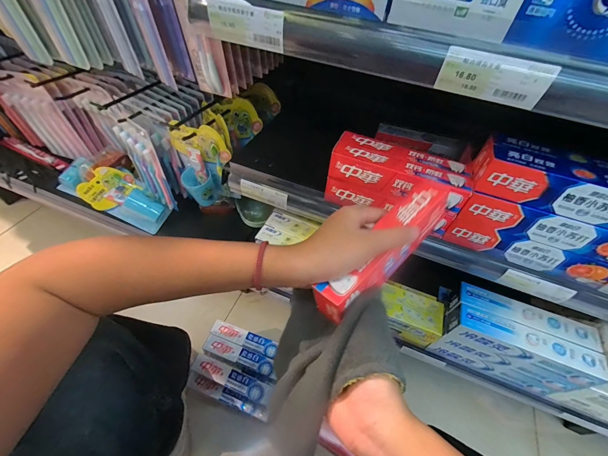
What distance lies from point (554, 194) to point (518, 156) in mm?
59

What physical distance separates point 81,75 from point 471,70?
815 mm

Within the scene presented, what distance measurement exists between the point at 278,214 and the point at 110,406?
397 millimetres

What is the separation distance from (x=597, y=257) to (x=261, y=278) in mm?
427

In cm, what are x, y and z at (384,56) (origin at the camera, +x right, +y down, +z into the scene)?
(8.1, -17.3, 28.2)

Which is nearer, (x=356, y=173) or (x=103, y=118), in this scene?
(x=356, y=173)

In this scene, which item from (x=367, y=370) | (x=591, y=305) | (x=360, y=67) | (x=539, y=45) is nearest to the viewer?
(x=367, y=370)

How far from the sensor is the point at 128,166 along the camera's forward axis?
818 mm

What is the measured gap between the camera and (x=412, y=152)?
41.0cm

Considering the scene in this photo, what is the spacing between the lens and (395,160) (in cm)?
39.1

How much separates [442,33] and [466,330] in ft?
1.46

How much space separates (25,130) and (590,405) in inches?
61.29

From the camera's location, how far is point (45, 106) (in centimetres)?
70.1

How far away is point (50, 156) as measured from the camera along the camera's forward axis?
87.9 centimetres

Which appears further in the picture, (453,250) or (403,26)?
(453,250)

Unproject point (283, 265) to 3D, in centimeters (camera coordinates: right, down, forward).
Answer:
(-1.8, 3.4, 24.6)

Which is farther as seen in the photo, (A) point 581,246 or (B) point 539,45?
(A) point 581,246

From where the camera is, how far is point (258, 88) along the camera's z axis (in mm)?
691

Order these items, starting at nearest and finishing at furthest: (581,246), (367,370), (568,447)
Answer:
(367,370) < (581,246) < (568,447)

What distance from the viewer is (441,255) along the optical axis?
0.45m

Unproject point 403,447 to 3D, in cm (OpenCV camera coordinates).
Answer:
(6.7, 14.8, 18.7)

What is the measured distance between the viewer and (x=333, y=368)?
22.4 cm

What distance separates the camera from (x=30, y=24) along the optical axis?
1.652ft
